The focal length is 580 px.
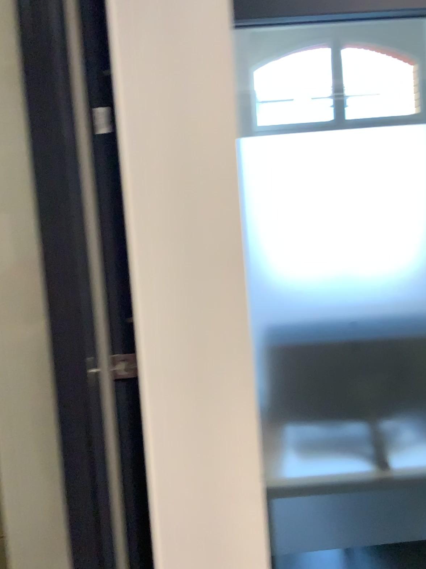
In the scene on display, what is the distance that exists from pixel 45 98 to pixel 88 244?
30 cm

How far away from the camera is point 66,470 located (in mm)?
1128

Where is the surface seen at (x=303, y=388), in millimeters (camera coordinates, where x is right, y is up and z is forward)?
(263, -305, 1693)

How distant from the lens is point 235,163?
1615mm

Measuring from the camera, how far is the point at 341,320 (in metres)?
1.69

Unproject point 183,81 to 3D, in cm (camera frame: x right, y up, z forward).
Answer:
(-6, 42, 121)

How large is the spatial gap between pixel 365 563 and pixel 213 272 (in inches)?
75.2

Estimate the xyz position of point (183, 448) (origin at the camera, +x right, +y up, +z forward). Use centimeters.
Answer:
(-6, -36, 125)

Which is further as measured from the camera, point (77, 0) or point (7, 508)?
point (7, 508)

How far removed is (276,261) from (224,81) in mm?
592

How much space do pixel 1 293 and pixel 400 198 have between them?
113cm

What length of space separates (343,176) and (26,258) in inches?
36.7

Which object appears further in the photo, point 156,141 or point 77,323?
point 156,141

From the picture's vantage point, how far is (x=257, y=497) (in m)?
1.27

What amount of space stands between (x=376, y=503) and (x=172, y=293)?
994 mm

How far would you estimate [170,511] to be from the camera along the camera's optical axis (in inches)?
49.5

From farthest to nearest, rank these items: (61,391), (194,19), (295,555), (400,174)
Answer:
(295,555) > (400,174) > (194,19) > (61,391)

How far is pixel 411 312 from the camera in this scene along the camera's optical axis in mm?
1709

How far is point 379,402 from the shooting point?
1718 millimetres

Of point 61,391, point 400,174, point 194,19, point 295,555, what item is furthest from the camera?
point 295,555

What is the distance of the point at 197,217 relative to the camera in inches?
48.3

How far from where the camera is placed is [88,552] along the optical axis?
1134mm

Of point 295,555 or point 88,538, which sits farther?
point 295,555
